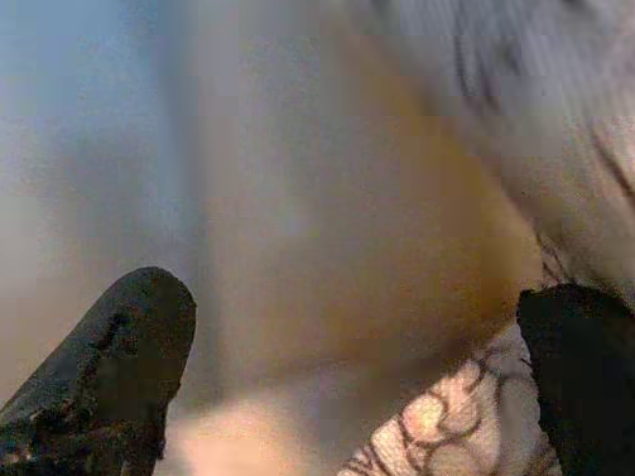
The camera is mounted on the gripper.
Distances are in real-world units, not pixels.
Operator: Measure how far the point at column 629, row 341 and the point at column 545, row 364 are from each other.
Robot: The point at column 545, row 364 lies at a distance from the point at column 629, row 341 of about 17 millimeters.
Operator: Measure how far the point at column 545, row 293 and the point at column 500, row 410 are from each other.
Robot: The point at column 500, row 410 lies at a distance from the point at column 545, row 293 of about 25 millimeters.
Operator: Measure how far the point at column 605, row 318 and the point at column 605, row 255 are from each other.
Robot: The point at column 605, row 255 lies at a distance from the point at column 605, row 318 of about 13 millimeters.
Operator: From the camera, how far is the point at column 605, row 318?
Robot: The distance from the camera to the point at column 605, row 318 is 77 millimeters.
